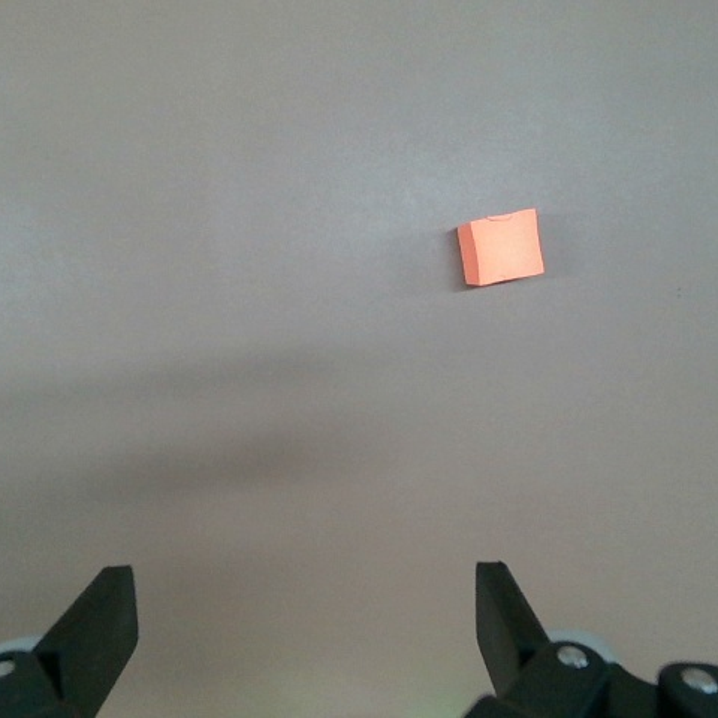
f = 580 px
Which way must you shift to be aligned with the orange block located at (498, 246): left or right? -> right
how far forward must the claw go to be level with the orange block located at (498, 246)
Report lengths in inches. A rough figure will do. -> 15 inches
